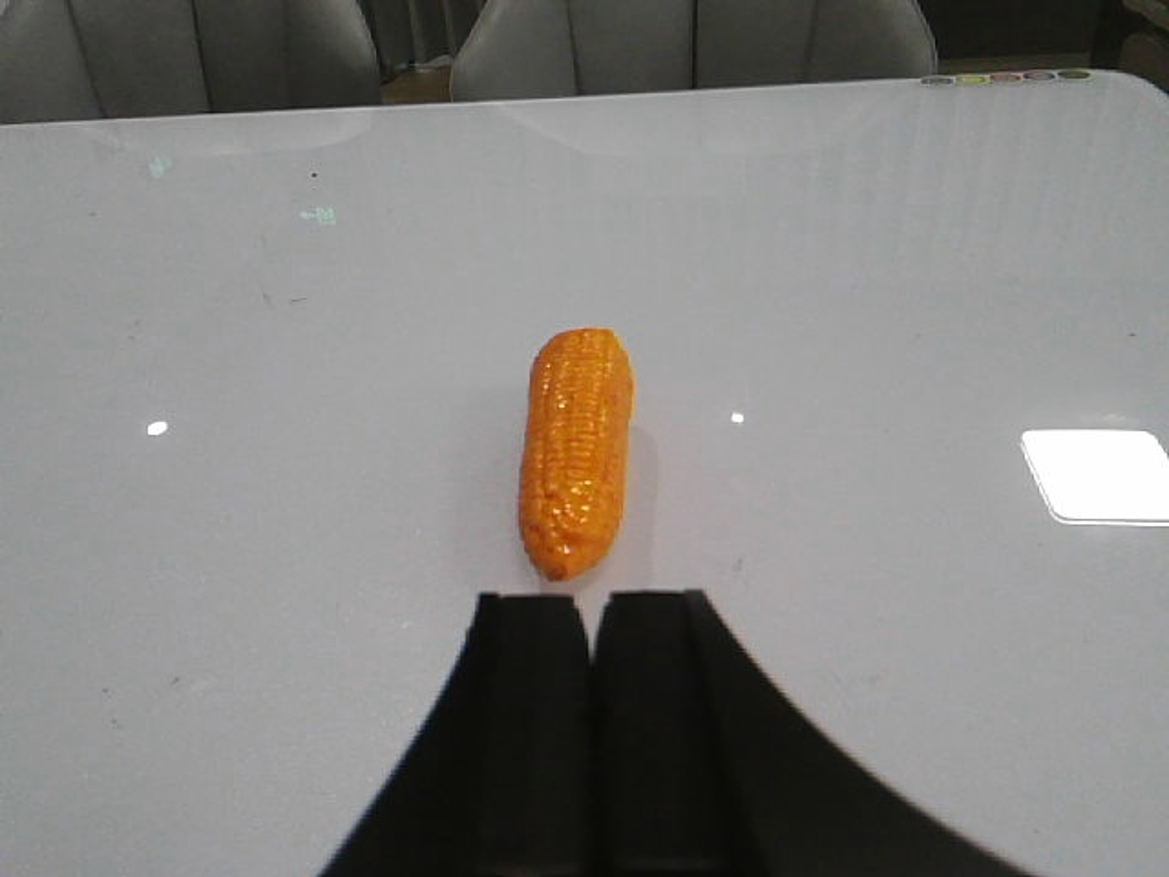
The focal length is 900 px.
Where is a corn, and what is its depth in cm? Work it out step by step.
Location: (581, 379)
Edge pixels: (524, 449), (624, 458)
Span in the image = √((624 - 524)² + (458 - 449)²) = 100 px
Actual span ≈ 3.8 cm
Distance from the camera = focal length · actual span / span in the image = 900 · 3.8 / 100 = 34.2 cm
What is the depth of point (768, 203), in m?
0.60
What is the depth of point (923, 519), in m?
0.35
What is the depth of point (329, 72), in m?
1.03
